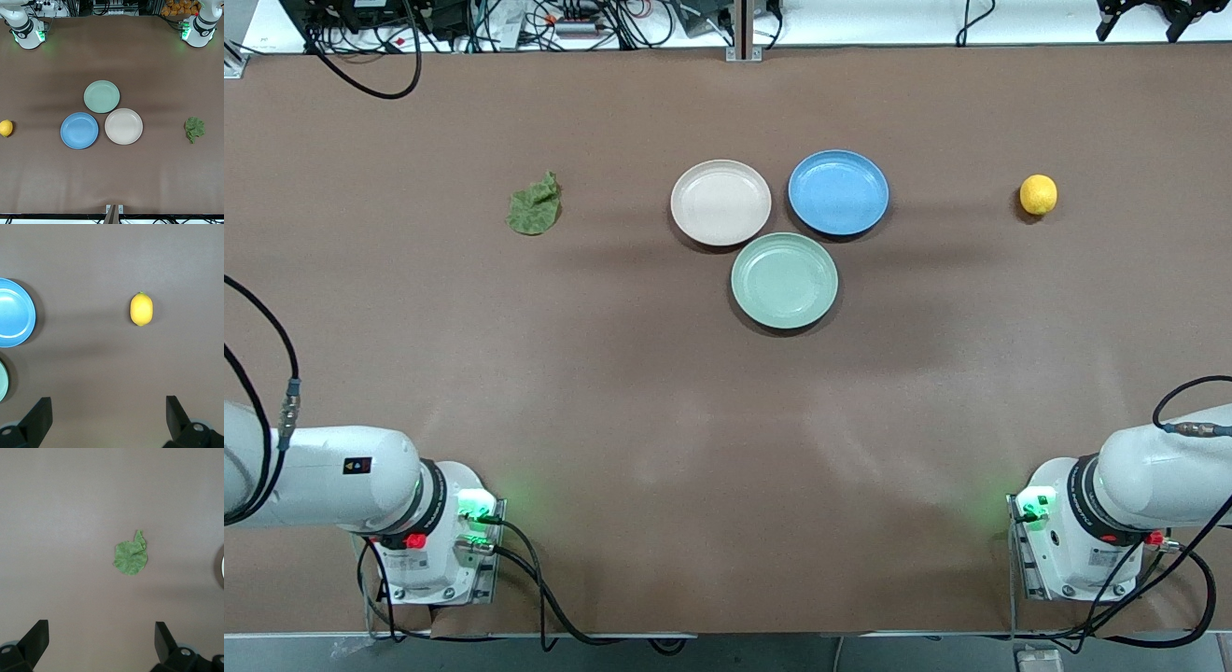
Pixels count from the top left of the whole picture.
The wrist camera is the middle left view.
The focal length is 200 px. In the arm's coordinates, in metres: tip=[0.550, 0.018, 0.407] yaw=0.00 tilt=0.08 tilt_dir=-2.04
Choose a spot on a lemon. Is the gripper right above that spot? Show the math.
Lemon: at (142, 308)
Spot straight below the gripper: (122, 322)
Gap right in the image: about 0.053 m
Gap up in the image: about 0.044 m
Image right, in the arm's axes = (cos(yaw), sin(yaw)) = (cos(0.00), sin(0.00)) = (1.000, 0.000)
Image up, in the arm's axes = (-sin(yaw), cos(yaw)) = (0.000, 1.000)
Move = gap right * image right + gap up * image up = 0.053 * (1.000, 0.000) + 0.044 * (0.000, 1.000) = (0.053, 0.044) m
Target = tip + move = (0.550, 0.018) + (0.053, 0.044) = (0.603, 0.062) m
Length of the move = sqrt(0.053^2 + 0.044^2) = 0.069 m
Lined up (within 0.02 m)? 0.069 >= 0.02, so no
